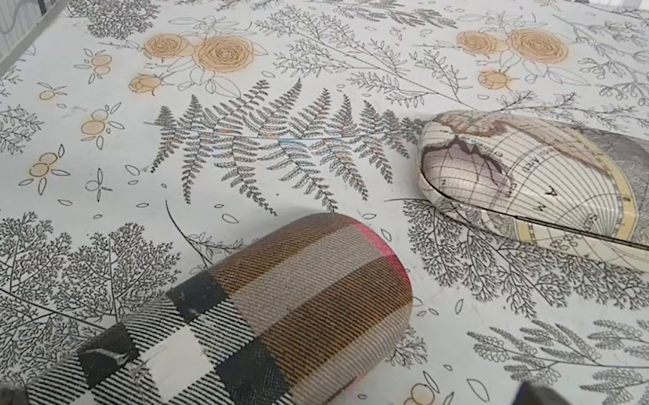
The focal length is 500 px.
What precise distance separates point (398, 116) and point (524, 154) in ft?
0.281

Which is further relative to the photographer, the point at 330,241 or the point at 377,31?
the point at 377,31

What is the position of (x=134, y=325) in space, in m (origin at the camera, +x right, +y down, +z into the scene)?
(-0.065, 0.038, 0.172)

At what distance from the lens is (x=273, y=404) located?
0.161 metres

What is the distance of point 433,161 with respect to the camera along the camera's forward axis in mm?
239

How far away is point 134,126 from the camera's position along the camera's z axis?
0.896ft

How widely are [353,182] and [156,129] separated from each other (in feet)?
0.368

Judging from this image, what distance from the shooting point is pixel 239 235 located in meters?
0.239

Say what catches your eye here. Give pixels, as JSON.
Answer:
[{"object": "plaid glasses case", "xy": [232, 334]}]

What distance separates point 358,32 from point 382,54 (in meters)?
0.028

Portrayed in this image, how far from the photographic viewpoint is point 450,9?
38.2 cm

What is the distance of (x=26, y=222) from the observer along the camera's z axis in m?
0.229

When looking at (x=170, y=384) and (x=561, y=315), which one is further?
(x=561, y=315)

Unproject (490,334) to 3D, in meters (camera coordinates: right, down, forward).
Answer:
(0.065, 0.048, 0.225)

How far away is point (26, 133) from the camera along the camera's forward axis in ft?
0.857

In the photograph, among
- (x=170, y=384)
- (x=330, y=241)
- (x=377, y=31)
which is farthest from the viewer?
(x=377, y=31)

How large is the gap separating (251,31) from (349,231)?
0.190 m

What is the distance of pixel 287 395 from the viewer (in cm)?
16.4
